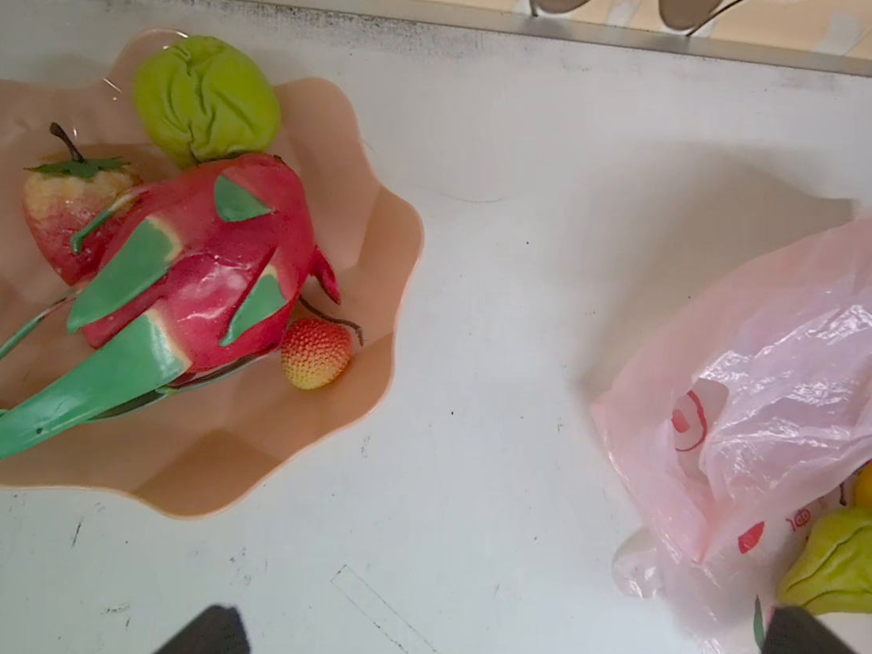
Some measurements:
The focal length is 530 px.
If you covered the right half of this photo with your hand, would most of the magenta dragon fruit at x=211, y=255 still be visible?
yes
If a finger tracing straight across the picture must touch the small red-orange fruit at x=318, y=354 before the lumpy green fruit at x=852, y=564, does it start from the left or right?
left
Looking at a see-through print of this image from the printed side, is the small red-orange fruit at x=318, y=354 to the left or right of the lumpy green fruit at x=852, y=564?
left
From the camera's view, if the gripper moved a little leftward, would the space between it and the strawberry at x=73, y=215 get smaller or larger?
smaller
